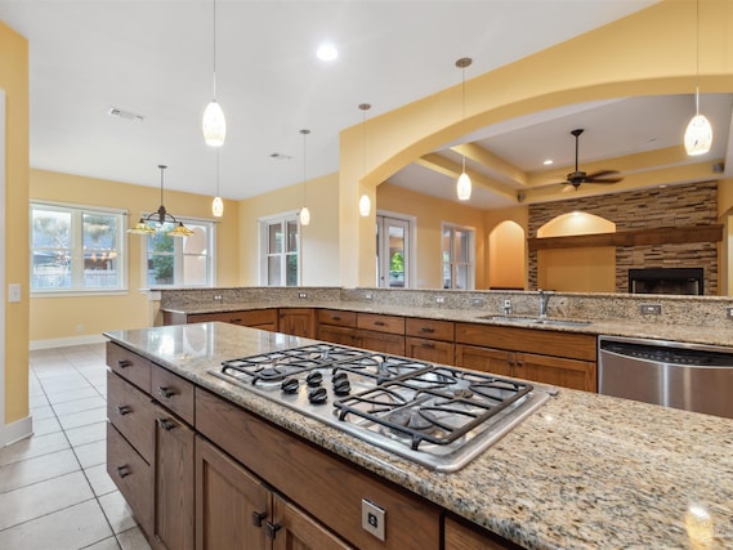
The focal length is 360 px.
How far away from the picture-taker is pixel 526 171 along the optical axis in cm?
650

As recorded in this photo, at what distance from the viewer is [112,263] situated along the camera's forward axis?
6.43 metres

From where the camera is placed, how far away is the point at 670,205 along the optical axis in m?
6.06

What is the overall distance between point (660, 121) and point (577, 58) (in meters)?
2.41

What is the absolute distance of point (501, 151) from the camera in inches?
209

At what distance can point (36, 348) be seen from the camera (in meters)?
5.52

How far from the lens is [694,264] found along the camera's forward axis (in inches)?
229

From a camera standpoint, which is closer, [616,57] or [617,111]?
[616,57]

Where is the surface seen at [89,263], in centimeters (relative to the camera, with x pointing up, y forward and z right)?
(20, 616, -485)

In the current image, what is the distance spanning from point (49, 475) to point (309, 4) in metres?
3.41

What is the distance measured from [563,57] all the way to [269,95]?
2582 mm

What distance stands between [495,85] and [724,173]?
442cm

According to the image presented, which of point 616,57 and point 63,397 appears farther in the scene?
point 63,397

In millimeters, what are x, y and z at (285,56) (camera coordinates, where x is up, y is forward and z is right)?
(1768, 2887, -659)

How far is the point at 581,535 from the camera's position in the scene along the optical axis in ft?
1.56

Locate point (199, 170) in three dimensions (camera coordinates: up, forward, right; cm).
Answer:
(176, 600, -283)

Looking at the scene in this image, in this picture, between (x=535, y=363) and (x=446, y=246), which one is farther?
(x=446, y=246)

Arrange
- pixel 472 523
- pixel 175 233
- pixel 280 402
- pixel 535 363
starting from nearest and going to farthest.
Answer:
pixel 472 523, pixel 280 402, pixel 535 363, pixel 175 233

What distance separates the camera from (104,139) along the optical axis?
14.9ft

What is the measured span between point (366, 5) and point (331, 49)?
20.1 inches

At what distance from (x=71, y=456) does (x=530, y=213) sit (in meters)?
7.90

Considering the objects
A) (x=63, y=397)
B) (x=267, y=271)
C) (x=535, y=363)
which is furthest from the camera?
(x=267, y=271)

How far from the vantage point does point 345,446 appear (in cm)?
71
